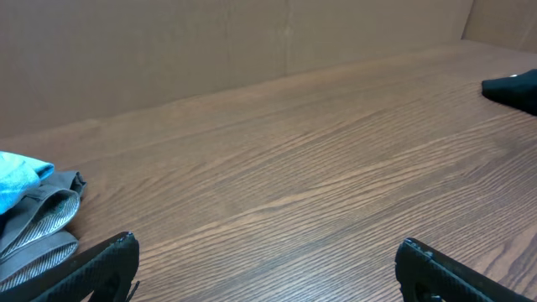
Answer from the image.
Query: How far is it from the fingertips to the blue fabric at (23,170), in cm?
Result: approximately 26.7 cm
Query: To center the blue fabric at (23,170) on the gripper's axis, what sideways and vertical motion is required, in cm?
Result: 22.2 cm to the left, 5.0 cm down
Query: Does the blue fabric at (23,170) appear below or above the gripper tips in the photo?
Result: above
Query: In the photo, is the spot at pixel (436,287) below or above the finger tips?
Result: below
